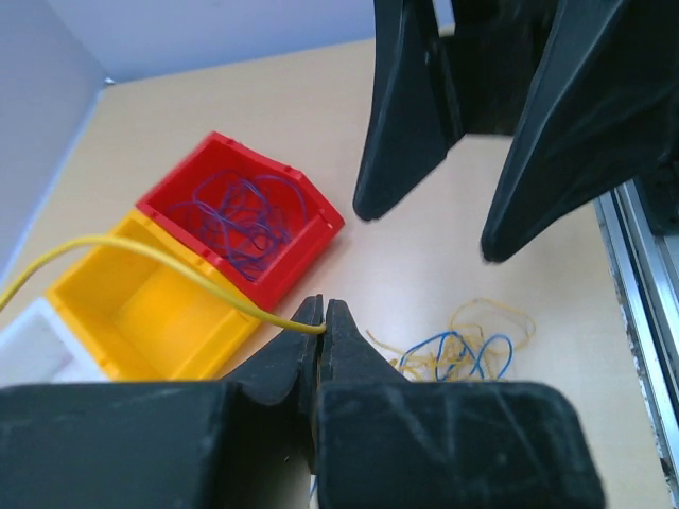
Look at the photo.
the spot at [153, 54] depth (centimetres): 68.9
dist the spot at [629, 467] to the red bin seen at [318, 217] (centimetres): 31.6
the spot at [214, 152]/the spot at [629, 467] farther from lens: spot at [214, 152]
the spot at [538, 339] observed depth (centimetres): 34.6
the red bin seen at [318, 217] distance to camera (centimetres): 40.7
